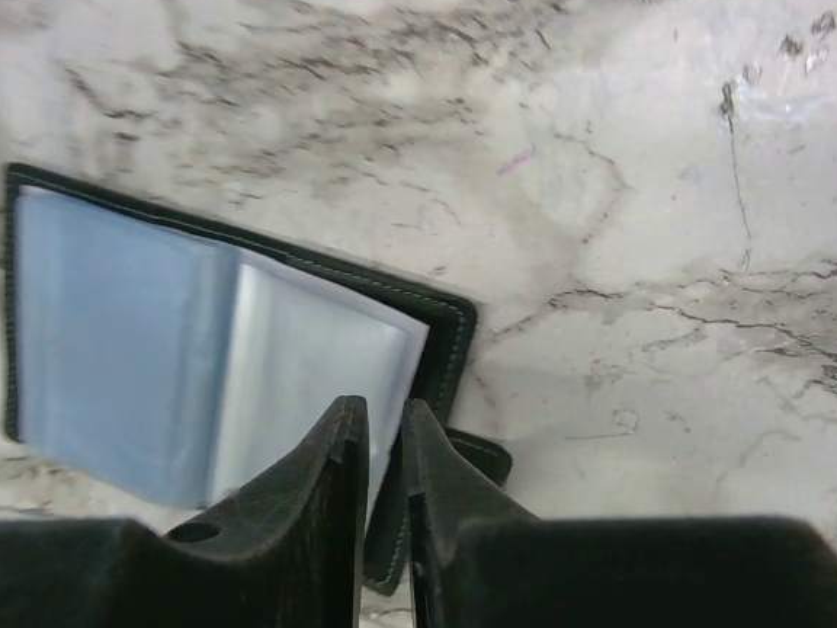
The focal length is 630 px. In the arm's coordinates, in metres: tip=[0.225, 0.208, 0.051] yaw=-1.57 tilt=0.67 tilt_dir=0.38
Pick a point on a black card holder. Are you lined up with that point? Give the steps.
Black card holder: pixel (439, 307)
Going straight down, the gripper lands at: (420, 370)
Offset right in the picture ≈ 0.005 m
Offset up in the picture ≈ 0.017 m
Picture right, in the arm's axes = (cos(yaw), sin(yaw)) = (cos(-1.57), sin(-1.57)) = (0.001, -1.000)
Picture up, in the arm's axes = (-sin(yaw), cos(yaw)) = (1.000, 0.001)
Move = offset right × picture right + offset up × picture up = 0.005 × (0.001, -1.000) + 0.017 × (1.000, 0.001) = (0.017, -0.005) m
Target = tip + move = (0.225, 0.208) + (0.017, -0.005) = (0.242, 0.203) m
Distance to move = √(0.017² + (-0.005)²) = 0.018 m
Lined up (within 0.02 m)? 0.018 < 0.02, so yes
